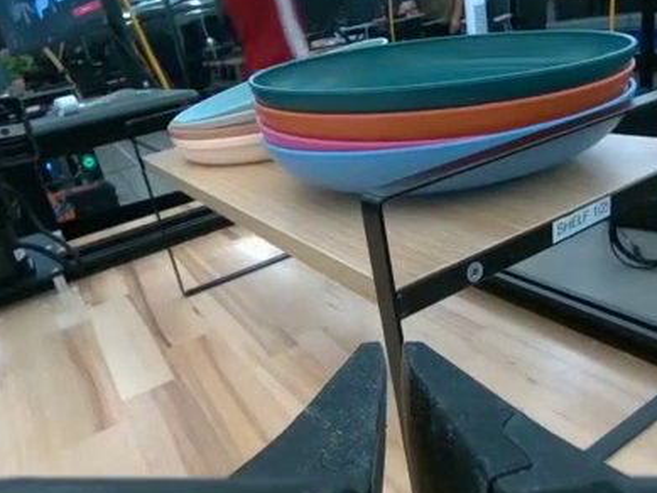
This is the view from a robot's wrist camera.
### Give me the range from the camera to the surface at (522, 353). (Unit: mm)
377 mm

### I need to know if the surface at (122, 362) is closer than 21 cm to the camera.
no

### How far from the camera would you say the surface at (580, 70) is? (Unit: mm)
224 mm

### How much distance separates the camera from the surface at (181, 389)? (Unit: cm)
41.7 cm

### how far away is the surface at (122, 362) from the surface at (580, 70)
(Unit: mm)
412 mm

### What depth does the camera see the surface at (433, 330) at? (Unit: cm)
42.8 cm

